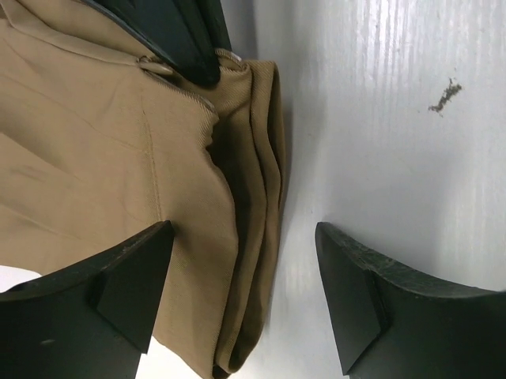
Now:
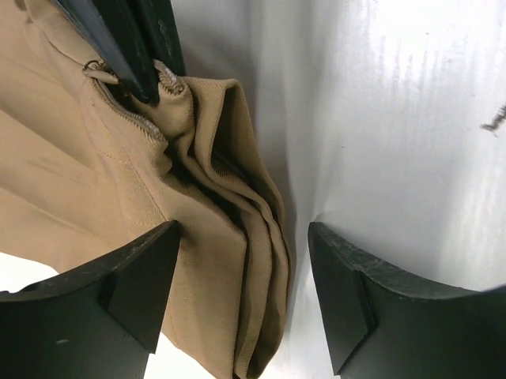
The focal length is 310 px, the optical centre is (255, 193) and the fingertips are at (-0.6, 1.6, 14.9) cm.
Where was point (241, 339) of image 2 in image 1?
[225, 330]
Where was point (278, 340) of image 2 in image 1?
[259, 333]
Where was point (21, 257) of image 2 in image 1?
[5, 265]
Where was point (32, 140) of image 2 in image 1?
[15, 150]
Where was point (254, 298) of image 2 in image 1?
[241, 291]
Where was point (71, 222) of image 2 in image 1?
[55, 228]
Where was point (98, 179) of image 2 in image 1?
[76, 184]
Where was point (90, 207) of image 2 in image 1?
[72, 212]
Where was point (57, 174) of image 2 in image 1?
[41, 182]
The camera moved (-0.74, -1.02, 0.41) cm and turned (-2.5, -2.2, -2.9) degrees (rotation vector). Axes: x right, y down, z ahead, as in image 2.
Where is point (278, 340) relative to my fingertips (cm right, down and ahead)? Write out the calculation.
Same point in image 1: (259, 333)
Lens distortion: small
Corrected for the turn = (259, 333) rotated by (2.5, 2.2, 2.9) degrees = (264, 317)
Shift in y = 317 − 340 = -23 px
Pixels from centre = 317 − 193 = 124 px
Depth = (focal length × move down − pixels from centre × move ahead) ÷ shift = (310 × (-1.02) − 124 × 0.41) ÷ (-23) = (-316.2 − 50.84) ÷ (-23) = -367.04 ÷ (-23) = 16.0 cm
Right of the camera = (x − centre x) × depth ÷ focal length = (278 − 255) × 16.0 ÷ 310 = 1.2 cm
Down from the camera = (y − centre y) × depth ÷ focal length = (340 − 193) × 16.0 ÷ 310 = 7.6 cm
From the fingertips = (right, down, depth) − fingertips = (1.2, 7.6, 16.0) − (-0.6, 1.6, 14.9) = (1.8, 6.0, 1.1) cm
Between the fingers? no
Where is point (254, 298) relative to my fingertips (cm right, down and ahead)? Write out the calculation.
Same point in image 1: (241, 291)
Lens distortion: small
Corrected for the turn = (241, 291) rotated by (2.5, 2.2, 2.9) degrees = (248, 276)
Shift in y = 276 − 298 = -22 px
Pixels from centre = 276 − 193 = 83 px
Depth = (focal length × move down − pixels from centre × move ahead) ÷ shift = (310 × (-1.02) − 83 × 0.41) ÷ (-22) = (-316.2 − 34.03) ÷ (-22) = -350.23 ÷ (-22) = 15.9 cm
Right of the camera = (x − centre x) × depth ÷ focal length = (254 − 255) × 15.9 ÷ 310 = -0.1 cm
Down from the camera = (y − centre y) × depth ÷ focal length = (298 − 193) × 15.9 ÷ 310 = 5.4 cm
From the fingertips = (right, down, depth) − fingertips = (-0.1, 5.4, 15.9) − (-0.6, 1.6, 14.9) = (0.5, 3.8, 1.0) cm
Between the fingers? no
